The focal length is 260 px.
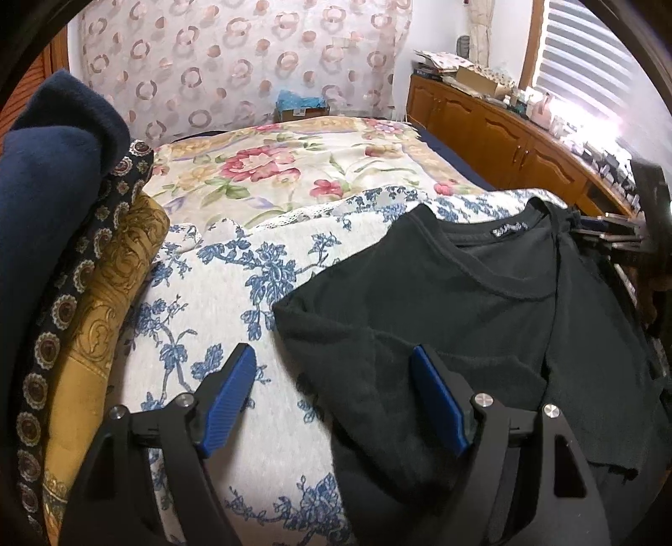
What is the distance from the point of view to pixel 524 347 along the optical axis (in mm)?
120

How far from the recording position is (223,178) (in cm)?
72.7

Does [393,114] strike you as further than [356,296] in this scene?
Yes

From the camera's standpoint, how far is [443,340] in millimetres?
122

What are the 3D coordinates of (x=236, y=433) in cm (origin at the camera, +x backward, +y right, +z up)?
(-9.7, -4.5, -7.1)

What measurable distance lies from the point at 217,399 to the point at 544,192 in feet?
1.435

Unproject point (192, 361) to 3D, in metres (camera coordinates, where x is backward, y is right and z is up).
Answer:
(-0.116, -0.074, -0.043)

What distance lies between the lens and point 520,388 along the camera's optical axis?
102mm

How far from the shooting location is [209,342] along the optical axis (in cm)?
12.4

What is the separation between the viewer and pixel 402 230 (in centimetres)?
15.3

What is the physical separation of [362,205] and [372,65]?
1600 mm

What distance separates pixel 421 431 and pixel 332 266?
0.333 ft

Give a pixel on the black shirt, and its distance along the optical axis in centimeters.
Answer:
(462, 311), 13.4 centimeters

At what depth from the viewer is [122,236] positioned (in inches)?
4.34

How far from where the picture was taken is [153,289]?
14.0cm

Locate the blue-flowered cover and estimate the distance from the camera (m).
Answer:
(218, 302), 0.139 m

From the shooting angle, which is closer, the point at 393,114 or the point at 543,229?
the point at 543,229

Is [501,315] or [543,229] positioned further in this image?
[543,229]

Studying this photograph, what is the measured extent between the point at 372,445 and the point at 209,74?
6.238 feet

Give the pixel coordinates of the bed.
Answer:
(294, 168)
